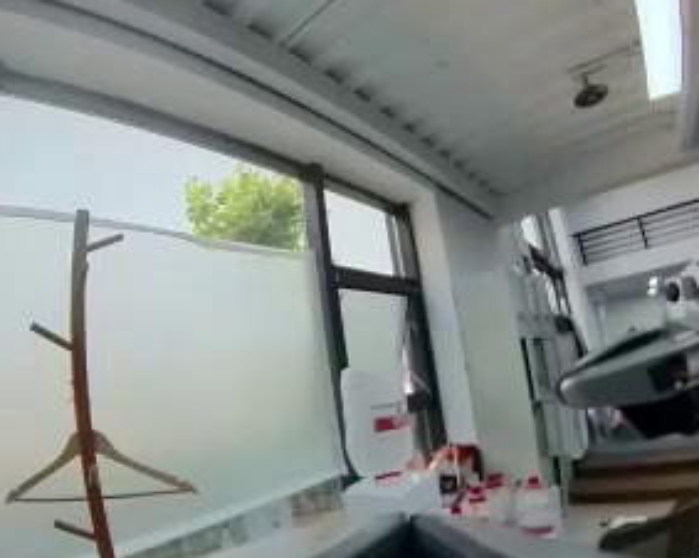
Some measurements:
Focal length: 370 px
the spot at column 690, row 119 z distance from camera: 202.6 cm.
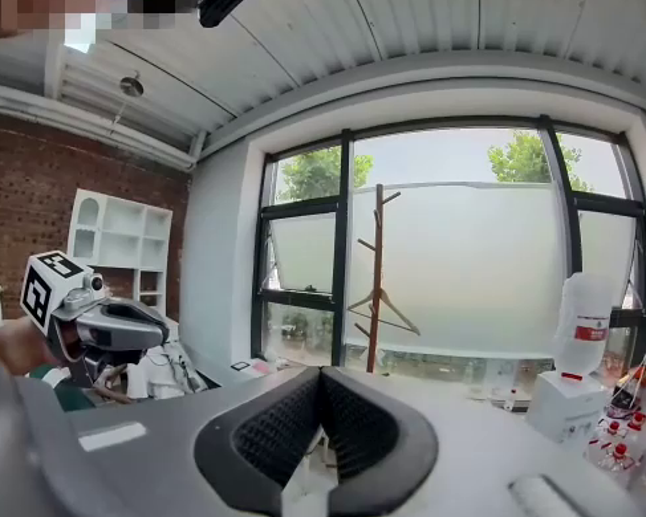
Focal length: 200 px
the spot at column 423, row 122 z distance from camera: 139.9 cm.
